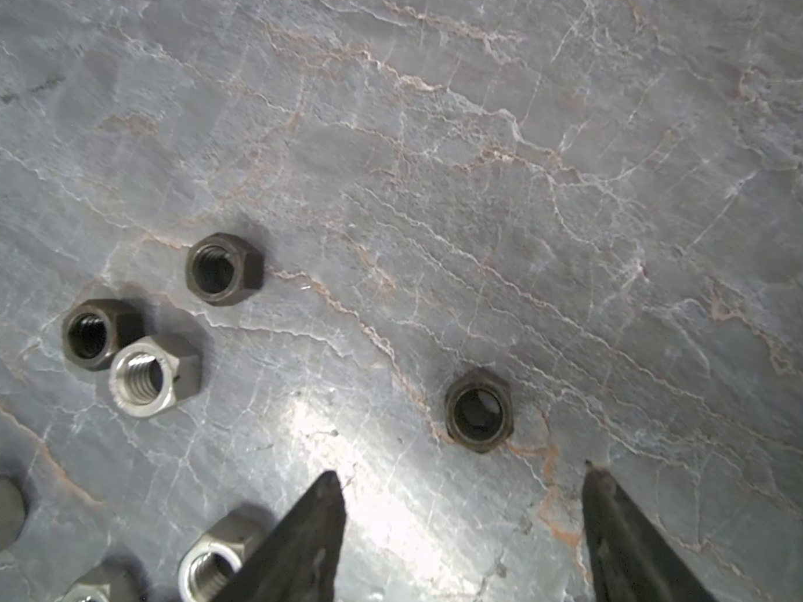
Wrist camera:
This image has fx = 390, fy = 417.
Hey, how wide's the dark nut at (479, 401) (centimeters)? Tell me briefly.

The breadth of the dark nut at (479, 401) is about 2.0cm.

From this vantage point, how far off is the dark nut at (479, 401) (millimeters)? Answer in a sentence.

Measured from the camera, the dark nut at (479, 401) is 128mm away.

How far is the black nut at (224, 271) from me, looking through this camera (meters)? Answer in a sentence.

Looking through the camera, the black nut at (224, 271) is about 0.136m away.

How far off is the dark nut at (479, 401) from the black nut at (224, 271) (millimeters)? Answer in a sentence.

The vector from the black nut at (224, 271) to the dark nut at (479, 401) has a length of 97mm.

